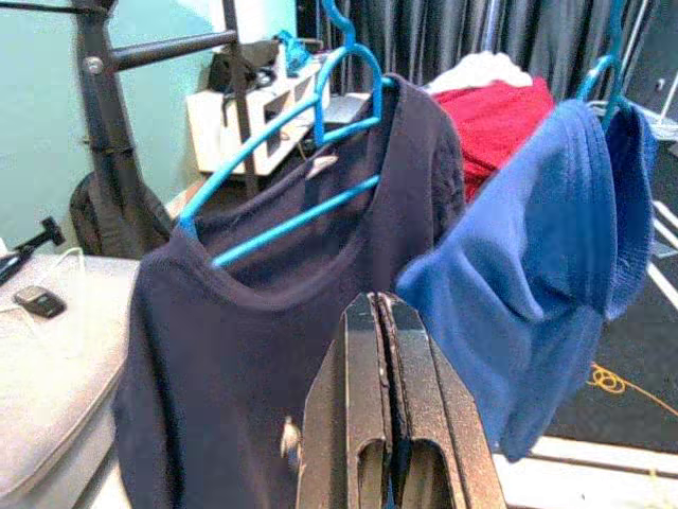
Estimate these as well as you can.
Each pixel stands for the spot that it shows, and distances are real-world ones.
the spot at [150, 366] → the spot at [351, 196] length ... 17.3 centimetres.
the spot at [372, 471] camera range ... 6.8 centimetres.
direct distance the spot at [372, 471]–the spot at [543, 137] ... 21.6 centimetres.
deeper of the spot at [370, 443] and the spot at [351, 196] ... The spot at [351, 196].
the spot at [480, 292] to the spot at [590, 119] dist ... 11.3 centimetres.
